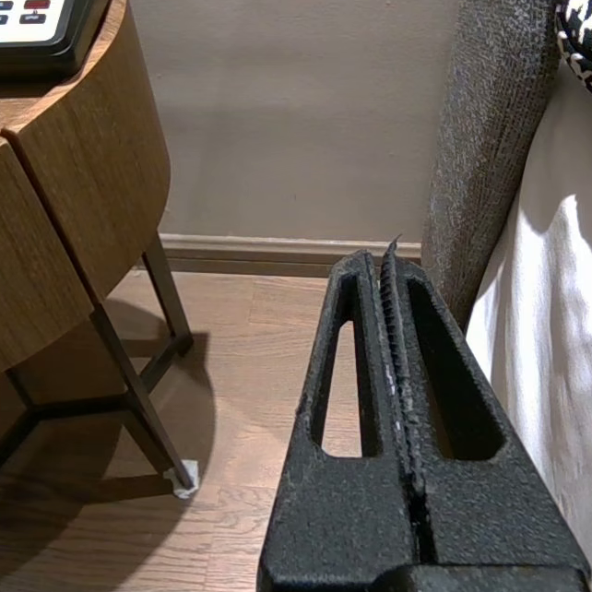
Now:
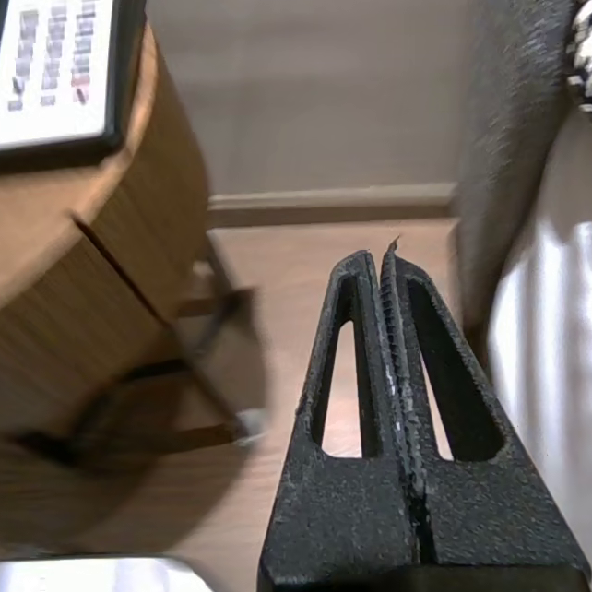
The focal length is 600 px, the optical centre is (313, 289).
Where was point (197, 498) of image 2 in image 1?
[120, 556]
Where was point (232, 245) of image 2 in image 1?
[187, 289]
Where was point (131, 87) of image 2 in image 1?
[94, 26]
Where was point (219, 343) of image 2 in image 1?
[163, 384]
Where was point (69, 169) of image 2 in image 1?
[12, 98]
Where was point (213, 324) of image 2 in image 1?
[160, 361]
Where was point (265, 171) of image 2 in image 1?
[230, 210]
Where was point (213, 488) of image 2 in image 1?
[139, 545]
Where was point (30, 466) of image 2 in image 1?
out of view
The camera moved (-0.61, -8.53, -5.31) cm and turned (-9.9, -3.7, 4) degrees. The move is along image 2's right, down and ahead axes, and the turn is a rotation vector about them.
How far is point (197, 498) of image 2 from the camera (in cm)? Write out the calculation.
Match in image 1: (120, 556)
Lens distortion: small
Without the rotation = (120, 556) rotated by (9.9, 3.7, -4) degrees = (186, 447)
Shift in y = 447 − 498 = -51 px
Pixels from centre = 447 − 289 = 158 px
Depth = (focal length × move down − pixels from centre × move ahead) ÷ shift = (600 × (-8.53) − 158 × (-5.31)) ÷ (-51) = (-5118 − (-838.98)) ÷ (-51) = -4279.02 ÷ (-51) = 83.9 cm
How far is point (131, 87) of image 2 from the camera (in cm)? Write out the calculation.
Match in image 1: (94, 26)
Lens distortion: small
Without the rotation = (94, 26) rotated by (9.9, 3.7, -4) degrees = (96, -84)
Shift in y = -84 − 87 = -171 px
Pixels from centre = -84 − 289 = -373 px
Depth = (focal length × move down − pixels from centre × move ahead) ÷ shift = (600 × (-8.53) − (-373) × (-5.31)) ÷ (-171) = (-5118 − 1980.63) ÷ (-171) = -7098.63 ÷ (-171) = 41.5 cm
